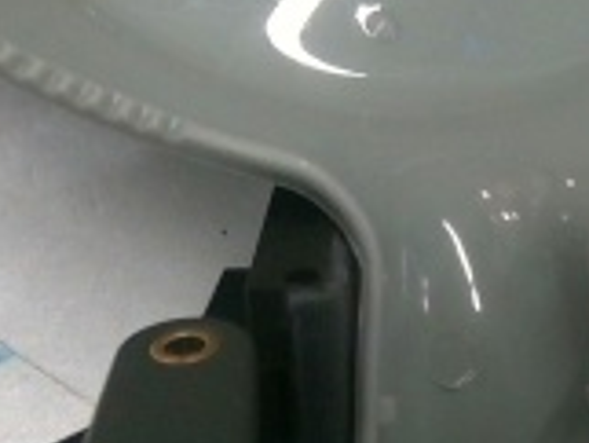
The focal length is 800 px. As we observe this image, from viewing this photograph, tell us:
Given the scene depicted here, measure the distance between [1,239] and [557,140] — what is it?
75 mm

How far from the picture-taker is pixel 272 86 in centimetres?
11.0

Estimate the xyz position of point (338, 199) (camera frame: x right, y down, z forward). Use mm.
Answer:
(5, -2, 90)

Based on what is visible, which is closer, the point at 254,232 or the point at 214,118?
the point at 214,118

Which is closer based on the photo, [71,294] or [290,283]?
[290,283]

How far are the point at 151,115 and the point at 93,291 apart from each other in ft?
0.116

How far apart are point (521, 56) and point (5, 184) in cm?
7.4

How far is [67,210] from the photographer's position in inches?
4.48

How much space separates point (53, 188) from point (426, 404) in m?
0.060

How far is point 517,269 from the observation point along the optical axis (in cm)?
8.8

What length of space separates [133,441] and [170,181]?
5.6cm

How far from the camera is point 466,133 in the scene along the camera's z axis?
107 millimetres

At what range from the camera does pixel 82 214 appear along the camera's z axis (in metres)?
0.114

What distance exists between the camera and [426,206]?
0.096 metres

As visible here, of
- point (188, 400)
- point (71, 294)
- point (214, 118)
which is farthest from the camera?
point (71, 294)

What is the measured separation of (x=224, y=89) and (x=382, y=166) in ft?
0.074

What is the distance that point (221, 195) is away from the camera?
0.384ft

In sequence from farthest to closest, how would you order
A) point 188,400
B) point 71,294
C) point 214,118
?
point 71,294, point 214,118, point 188,400

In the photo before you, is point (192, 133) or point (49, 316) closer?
point (192, 133)

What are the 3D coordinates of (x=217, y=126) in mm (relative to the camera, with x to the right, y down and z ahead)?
(-8, -10, 90)

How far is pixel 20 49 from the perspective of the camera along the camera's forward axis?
0.084 metres

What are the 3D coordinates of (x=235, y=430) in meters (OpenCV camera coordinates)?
(-0.005, 0.017, 0.066)

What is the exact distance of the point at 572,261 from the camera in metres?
0.088
